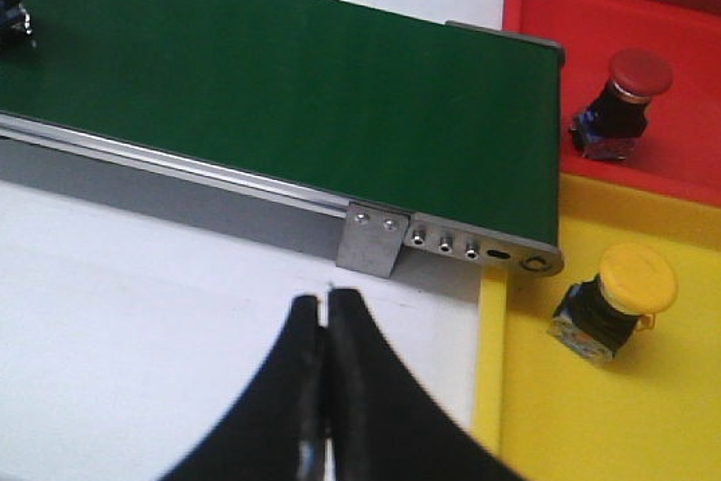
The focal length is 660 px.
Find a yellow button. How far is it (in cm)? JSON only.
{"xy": [639, 282], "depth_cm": 32.0}
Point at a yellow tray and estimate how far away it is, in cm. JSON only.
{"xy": [654, 423], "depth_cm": 35.6}
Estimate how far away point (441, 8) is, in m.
0.548
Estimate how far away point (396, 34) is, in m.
0.418
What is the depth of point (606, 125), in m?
0.432
